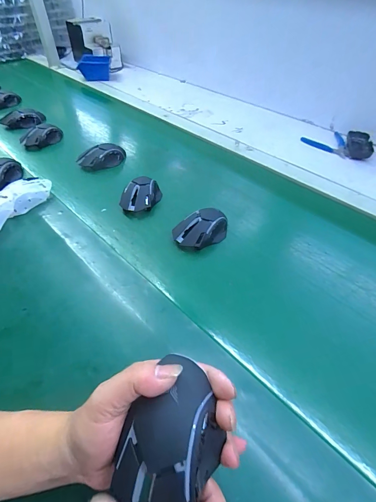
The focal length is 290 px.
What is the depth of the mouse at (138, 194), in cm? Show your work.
Opposite edges: (121, 195), (162, 194)
True size ≈ 8.2 cm
Size in pixels = √((162 - 121)² + (195 - 194)²) = 41 px
Depth = focal length · true size / size in pixels = 290 · 8.2 / 41 = 58.0 cm
